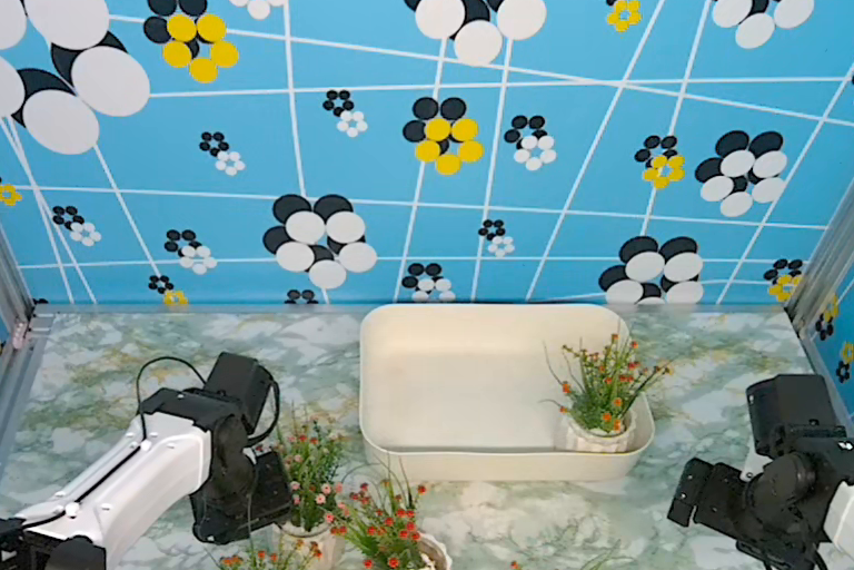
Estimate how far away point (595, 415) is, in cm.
94.8
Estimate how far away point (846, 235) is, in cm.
112.8
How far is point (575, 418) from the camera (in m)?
0.983
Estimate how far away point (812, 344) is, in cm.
124.4
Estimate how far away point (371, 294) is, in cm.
125.1
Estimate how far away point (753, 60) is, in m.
0.955
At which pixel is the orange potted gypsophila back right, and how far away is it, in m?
(601, 385), 0.997 m
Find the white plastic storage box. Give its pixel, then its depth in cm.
(469, 394), 116.7 cm
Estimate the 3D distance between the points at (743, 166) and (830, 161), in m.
0.106
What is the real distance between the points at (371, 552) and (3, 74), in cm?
70.8
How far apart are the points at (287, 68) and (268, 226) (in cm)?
24.4
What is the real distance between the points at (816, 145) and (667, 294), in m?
0.287
